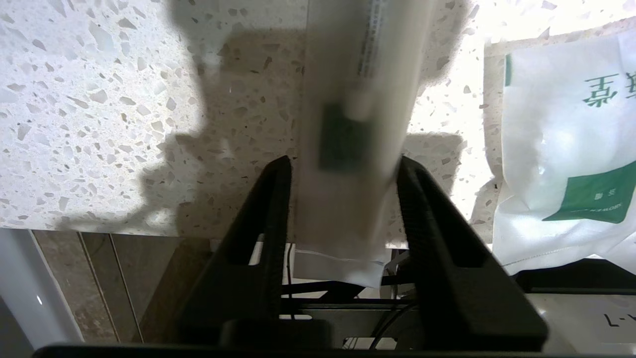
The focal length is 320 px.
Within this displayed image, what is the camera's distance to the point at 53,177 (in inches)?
4.90

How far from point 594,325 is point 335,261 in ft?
0.936

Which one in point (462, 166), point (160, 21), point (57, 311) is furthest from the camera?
point (57, 311)

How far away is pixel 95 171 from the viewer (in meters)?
0.124

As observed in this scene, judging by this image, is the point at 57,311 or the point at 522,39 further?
the point at 57,311

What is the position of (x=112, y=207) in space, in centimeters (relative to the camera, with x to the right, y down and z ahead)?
(-8.5, 1.1, 13.3)

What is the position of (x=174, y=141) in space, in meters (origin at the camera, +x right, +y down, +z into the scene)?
(-0.053, -0.015, 0.119)

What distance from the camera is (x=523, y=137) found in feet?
0.350

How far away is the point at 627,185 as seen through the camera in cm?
11.0

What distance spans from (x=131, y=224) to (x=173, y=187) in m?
0.029

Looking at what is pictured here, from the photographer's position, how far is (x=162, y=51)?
10.3 centimetres

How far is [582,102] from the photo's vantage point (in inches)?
3.85

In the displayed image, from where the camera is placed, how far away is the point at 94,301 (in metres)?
0.533

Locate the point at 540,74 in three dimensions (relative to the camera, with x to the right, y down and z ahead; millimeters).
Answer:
(68, -33, 98)

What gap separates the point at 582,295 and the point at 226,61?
0.381 m

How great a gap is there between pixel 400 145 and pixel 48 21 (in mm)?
120

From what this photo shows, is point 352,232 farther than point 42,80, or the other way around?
point 352,232

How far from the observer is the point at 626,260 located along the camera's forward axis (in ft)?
0.492

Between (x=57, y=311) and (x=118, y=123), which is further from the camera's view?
(x=57, y=311)

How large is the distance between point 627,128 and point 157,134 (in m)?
0.156

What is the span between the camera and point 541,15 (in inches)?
3.95

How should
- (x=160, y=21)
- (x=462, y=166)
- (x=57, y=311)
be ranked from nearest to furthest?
1. (x=160, y=21)
2. (x=462, y=166)
3. (x=57, y=311)

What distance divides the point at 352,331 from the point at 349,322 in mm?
15
